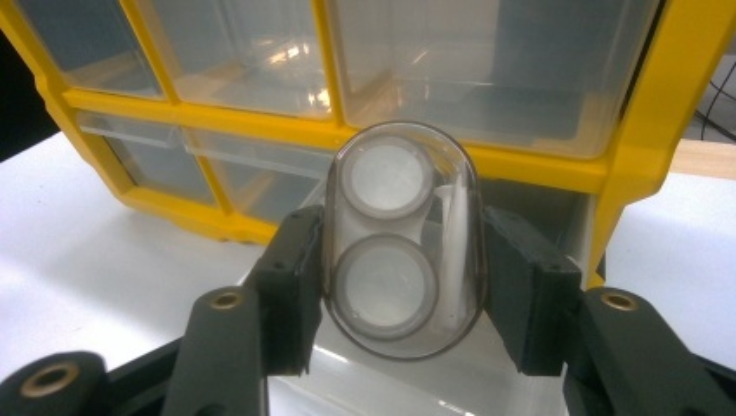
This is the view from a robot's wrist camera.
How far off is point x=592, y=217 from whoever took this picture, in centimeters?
around 14.7 cm

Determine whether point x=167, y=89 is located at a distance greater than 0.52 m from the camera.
nope

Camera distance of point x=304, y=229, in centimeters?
around 8.0 cm

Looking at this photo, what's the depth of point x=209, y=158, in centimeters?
around 26.4 cm

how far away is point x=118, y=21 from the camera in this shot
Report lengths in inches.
around 8.7 in

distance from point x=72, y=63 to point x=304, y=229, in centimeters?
around 28.8 cm

